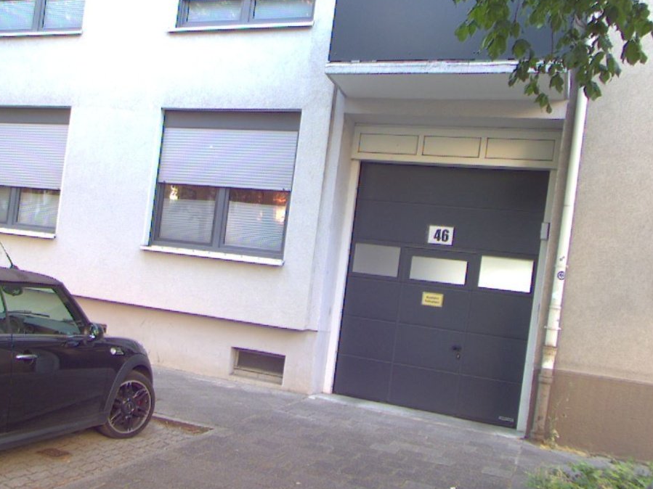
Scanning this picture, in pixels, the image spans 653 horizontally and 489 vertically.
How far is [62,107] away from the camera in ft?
34.8

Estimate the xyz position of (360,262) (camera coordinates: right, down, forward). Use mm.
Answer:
(441, 240, 9915)

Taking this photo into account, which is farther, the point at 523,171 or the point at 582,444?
the point at 523,171

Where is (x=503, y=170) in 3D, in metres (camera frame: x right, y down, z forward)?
(2.14, -0.86, 9.21)

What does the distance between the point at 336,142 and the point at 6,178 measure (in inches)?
214

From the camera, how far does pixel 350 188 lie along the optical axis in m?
9.71

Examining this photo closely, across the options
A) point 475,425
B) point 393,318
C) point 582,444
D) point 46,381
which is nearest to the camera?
point 46,381

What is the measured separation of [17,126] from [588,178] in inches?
324

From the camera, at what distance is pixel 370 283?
9.56 m

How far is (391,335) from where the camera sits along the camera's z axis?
9452mm

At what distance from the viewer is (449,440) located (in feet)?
25.5

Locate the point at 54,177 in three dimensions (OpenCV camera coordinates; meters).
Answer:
(-4.15, -0.99, 10.63)

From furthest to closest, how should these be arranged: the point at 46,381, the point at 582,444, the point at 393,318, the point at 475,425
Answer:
1. the point at 393,318
2. the point at 475,425
3. the point at 582,444
4. the point at 46,381

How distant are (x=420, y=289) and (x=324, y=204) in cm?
162

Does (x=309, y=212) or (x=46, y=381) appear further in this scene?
(x=309, y=212)

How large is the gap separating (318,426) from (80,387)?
9.40 ft

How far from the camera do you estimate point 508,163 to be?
905 centimetres

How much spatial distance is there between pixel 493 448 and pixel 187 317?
439cm

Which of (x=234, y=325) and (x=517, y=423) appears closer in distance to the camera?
(x=517, y=423)

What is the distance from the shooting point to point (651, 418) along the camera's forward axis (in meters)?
7.81

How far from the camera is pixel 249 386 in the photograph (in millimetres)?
9285

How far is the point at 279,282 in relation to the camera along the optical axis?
9.22m

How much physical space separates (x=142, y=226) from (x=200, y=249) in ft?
3.08
